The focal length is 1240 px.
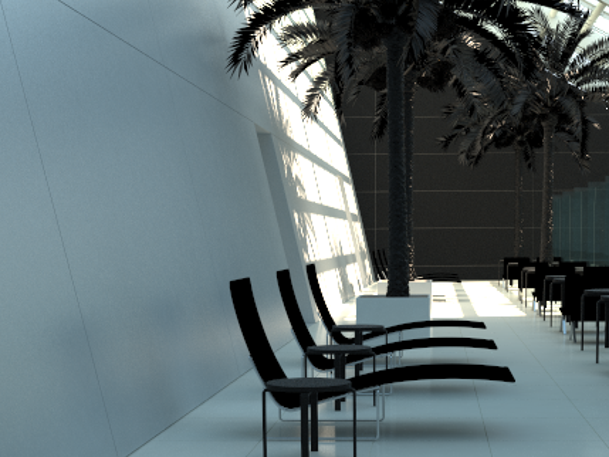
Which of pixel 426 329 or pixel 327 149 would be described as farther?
pixel 327 149

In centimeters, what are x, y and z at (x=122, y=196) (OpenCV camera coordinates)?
(-142, -23, 999)

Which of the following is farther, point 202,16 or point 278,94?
point 278,94

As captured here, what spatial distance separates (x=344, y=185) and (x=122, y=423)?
95.1ft

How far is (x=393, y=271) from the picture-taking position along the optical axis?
17194 millimetres

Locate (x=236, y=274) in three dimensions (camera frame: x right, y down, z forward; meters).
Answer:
(-0.78, 0.55, 14.39)

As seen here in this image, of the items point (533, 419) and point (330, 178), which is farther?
point (330, 178)

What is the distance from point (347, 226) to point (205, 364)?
22991mm

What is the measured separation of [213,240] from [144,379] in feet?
14.4

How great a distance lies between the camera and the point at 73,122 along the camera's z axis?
9.10m

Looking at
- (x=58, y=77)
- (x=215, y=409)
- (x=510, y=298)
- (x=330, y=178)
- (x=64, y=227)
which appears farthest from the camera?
(x=330, y=178)

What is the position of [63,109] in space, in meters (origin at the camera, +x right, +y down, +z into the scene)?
(-1.67, -0.80, 8.93)

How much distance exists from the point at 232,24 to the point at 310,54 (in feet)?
9.49

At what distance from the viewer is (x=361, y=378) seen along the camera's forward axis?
31.0 ft

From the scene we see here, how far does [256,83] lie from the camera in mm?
20917

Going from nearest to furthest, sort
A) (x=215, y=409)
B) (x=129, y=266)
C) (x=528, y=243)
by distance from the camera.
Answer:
(x=129, y=266) → (x=215, y=409) → (x=528, y=243)

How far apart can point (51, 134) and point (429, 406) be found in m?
4.04

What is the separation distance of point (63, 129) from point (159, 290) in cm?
206

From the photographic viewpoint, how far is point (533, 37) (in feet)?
59.5

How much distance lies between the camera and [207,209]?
13608mm

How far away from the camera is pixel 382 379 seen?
8976 millimetres

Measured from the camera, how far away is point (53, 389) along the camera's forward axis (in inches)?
282

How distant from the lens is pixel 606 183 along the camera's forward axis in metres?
24.7
